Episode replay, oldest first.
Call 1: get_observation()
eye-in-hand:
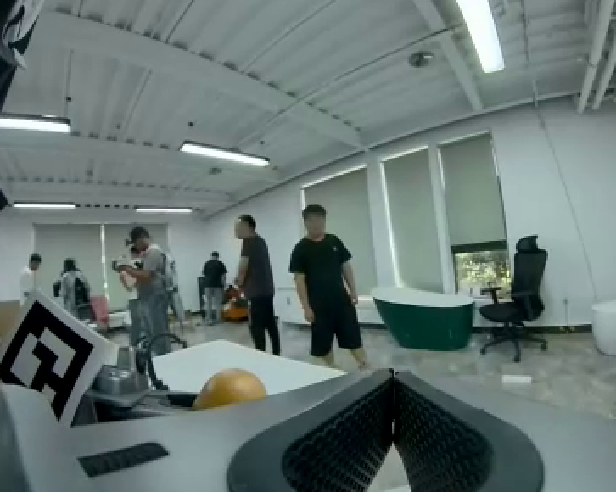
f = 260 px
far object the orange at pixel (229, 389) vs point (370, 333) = point (370, 333)
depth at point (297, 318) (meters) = 4.22
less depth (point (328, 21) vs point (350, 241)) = point (328, 21)
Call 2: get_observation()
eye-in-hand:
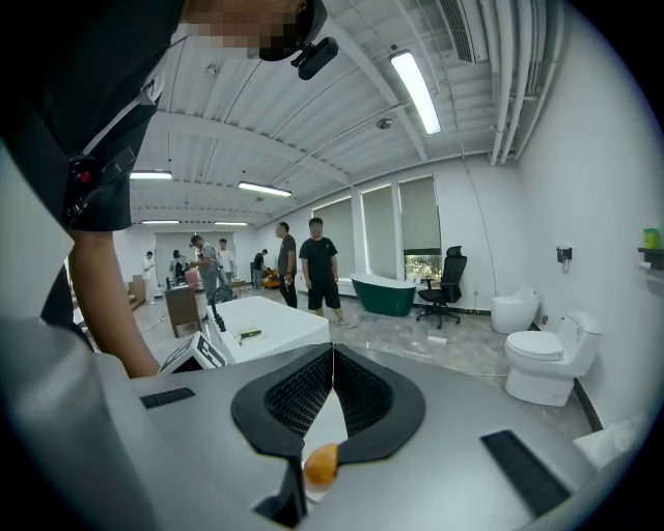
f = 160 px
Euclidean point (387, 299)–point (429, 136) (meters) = 2.73
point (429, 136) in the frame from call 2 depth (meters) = 1.76
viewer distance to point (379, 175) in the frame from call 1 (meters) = 3.62
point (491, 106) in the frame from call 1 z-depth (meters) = 2.17
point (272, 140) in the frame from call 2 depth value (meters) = 1.85
